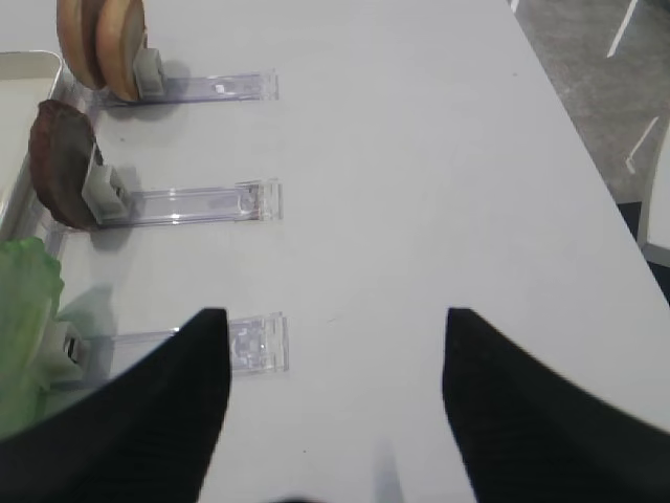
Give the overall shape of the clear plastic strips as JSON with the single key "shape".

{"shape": "rectangular"}

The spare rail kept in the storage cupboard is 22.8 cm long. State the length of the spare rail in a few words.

22.8 cm

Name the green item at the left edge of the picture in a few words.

toy lettuce leaf

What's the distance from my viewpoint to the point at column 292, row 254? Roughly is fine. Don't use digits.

Thirty-nine centimetres

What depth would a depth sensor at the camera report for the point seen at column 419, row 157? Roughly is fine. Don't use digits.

Forty-five centimetres

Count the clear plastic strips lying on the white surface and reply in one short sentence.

There are three clear plastic strips.

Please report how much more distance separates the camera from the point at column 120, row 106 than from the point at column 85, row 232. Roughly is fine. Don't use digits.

Nine centimetres

